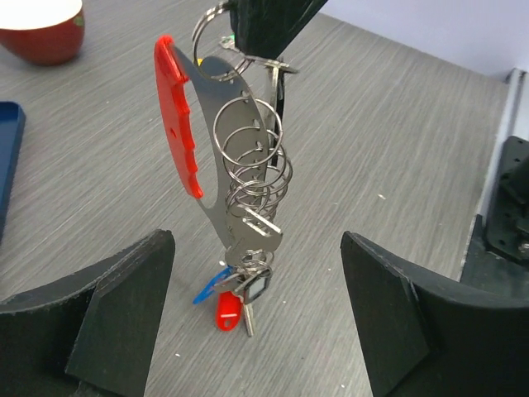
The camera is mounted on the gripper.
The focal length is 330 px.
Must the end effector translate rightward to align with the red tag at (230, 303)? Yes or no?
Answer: no
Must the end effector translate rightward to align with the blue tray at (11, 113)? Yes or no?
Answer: no
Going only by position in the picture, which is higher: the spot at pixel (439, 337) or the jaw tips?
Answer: the jaw tips
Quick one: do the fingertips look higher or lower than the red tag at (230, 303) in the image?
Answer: higher
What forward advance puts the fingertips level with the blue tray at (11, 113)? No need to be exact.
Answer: around 0.23 metres
